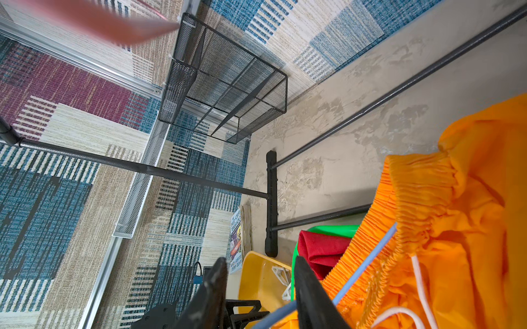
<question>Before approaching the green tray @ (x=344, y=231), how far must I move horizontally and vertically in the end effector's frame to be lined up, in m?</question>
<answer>Move the gripper 0.133 metres right and 0.136 metres down.</answer>
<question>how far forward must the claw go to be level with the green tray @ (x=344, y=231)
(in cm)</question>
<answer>About 15.8 centimetres, forward only.</answer>
